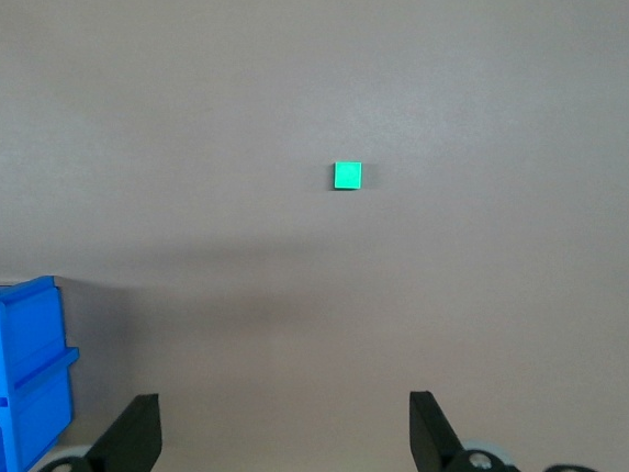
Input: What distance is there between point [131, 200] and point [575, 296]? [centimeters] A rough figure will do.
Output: 67 cm
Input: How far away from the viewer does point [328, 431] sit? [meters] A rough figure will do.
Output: 0.66 m
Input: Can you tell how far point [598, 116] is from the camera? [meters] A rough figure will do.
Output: 0.58 m
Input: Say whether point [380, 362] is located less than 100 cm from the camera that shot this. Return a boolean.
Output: True
